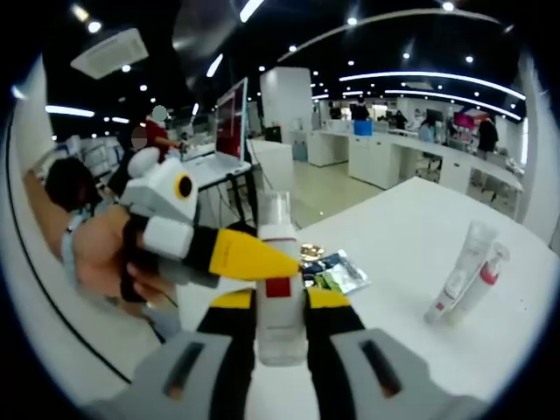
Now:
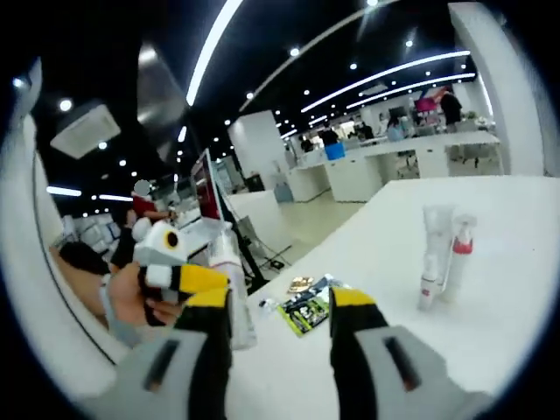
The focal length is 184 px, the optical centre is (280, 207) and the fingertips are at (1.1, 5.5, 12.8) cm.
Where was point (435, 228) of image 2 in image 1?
[474, 246]
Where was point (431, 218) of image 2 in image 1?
[474, 234]
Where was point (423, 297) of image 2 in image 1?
[434, 310]
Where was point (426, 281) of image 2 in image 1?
[447, 296]
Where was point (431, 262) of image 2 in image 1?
[459, 279]
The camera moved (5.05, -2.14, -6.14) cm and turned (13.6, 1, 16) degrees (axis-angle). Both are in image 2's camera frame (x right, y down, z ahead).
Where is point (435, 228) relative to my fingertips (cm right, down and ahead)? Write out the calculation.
Same point in image 1: (474, 246)
Lens distortion: too large to triangulate
Depth by eye ≈ 20.1 cm
Right of the camera ≈ 23.1 cm
Down from the camera ≈ 3.1 cm
From the fingertips = (right, down, depth) − fingertips = (23.1, 3.1, 20.1) − (1.1, 5.5, 12.8) = (22.0, -2.4, 7.3) cm
Between the fingers? no
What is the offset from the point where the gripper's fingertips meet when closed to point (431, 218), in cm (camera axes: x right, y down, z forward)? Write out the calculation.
Same point in image 1: (474, 234)
Lens distortion: too large to triangulate
Depth by eye ≈ 20.5 cm
Right of the camera ≈ 22.5 cm
Down from the camera ≈ 1.6 cm
From the fingertips = (right, down, depth) − fingertips = (22.5, 1.6, 20.5) − (1.1, 5.5, 12.8) = (21.4, -3.9, 7.7) cm
Between the fingers? no
